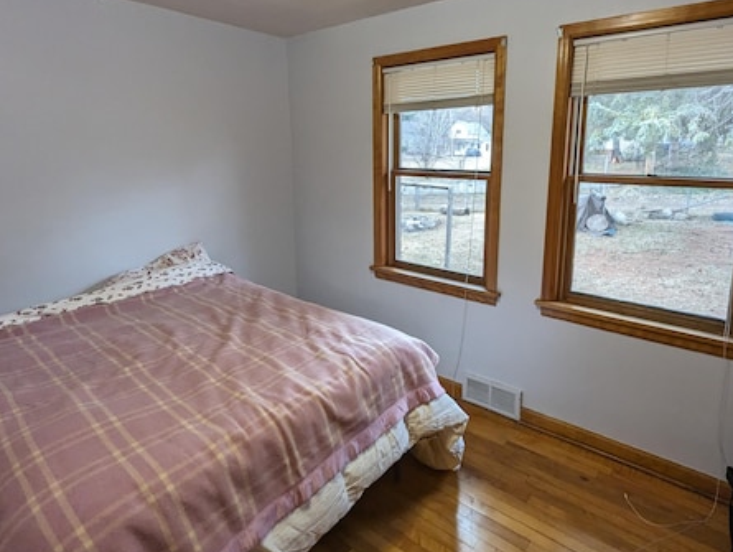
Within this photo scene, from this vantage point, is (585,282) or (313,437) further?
(585,282)

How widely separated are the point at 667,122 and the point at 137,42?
2765mm

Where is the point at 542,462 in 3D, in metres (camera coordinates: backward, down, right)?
(-2.10, 0.88, 0.86)

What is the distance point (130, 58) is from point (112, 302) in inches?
52.8

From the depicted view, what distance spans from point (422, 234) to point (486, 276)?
0.56m

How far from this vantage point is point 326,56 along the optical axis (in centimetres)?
278

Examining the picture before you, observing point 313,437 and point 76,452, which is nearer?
point 76,452

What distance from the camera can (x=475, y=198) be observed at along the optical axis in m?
2.35

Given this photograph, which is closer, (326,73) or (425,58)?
(425,58)

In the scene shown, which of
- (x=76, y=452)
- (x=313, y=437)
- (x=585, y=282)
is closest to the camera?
(x=76, y=452)

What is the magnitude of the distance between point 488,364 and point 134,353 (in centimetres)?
174

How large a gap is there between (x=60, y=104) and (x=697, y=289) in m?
3.18

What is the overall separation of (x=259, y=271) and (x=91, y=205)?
1.15m

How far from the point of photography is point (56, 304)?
2260 millimetres

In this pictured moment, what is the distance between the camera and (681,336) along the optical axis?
175cm

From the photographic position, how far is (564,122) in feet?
6.06

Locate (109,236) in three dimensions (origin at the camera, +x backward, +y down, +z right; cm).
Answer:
(-255, -24, -142)

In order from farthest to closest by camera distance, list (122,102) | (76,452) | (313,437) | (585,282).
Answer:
1. (122,102)
2. (585,282)
3. (313,437)
4. (76,452)

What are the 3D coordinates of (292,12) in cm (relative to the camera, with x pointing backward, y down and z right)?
(-241, -156, -43)

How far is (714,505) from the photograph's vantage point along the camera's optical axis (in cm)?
178

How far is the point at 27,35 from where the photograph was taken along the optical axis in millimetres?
2098

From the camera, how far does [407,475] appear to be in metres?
2.08

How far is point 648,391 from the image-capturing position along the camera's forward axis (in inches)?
75.1
